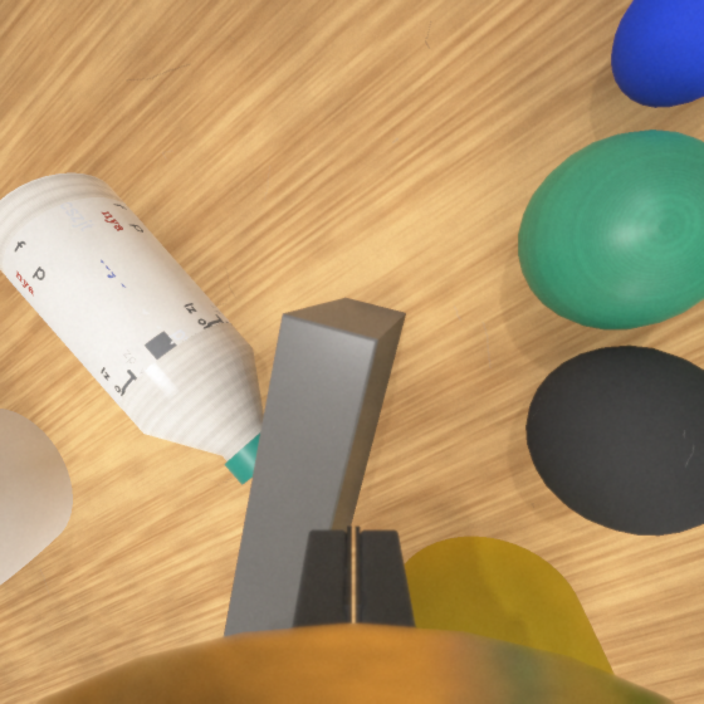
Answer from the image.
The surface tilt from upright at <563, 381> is 12 degrees.
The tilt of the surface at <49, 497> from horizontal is 82 degrees.
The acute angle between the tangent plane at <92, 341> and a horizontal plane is 4 degrees.
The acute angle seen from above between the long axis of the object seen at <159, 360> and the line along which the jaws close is 47 degrees.
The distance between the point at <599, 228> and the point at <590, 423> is 62 millimetres.
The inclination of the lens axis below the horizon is 72 degrees.
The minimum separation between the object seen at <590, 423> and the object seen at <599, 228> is 7 millimetres.
